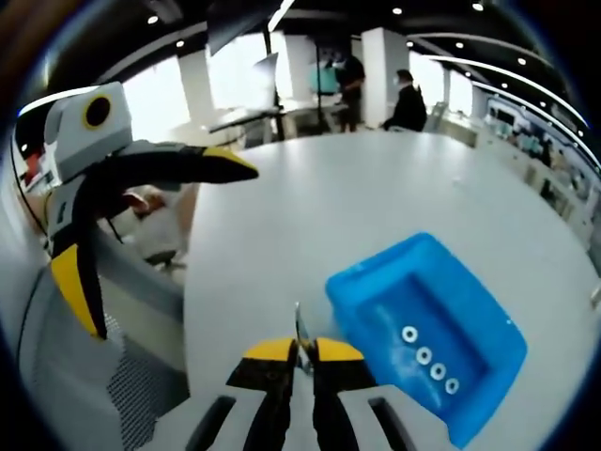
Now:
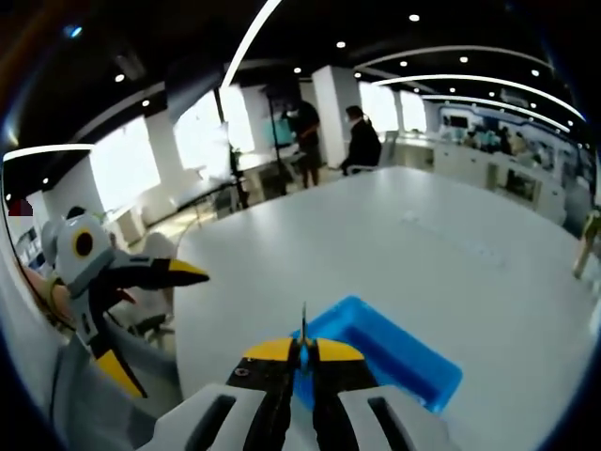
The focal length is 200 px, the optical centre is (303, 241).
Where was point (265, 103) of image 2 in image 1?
[312, 50]
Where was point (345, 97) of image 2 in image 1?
[394, 61]
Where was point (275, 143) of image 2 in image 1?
[318, 90]
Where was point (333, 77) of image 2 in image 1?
[384, 40]
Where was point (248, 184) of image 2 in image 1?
[284, 125]
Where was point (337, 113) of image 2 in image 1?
[384, 76]
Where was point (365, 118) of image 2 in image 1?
[415, 85]
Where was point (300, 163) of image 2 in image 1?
[341, 114]
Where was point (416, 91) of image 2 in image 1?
[467, 75]
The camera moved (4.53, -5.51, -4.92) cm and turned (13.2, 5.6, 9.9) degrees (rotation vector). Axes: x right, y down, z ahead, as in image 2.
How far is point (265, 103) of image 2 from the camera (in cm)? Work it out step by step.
Same point in image 1: (312, 50)
Lens distortion: too large to triangulate
Depth ~ 159.0 cm
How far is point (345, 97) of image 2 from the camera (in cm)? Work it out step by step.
Same point in image 1: (394, 61)
Lens distortion: too large to triangulate
Depth ~ 300.9 cm
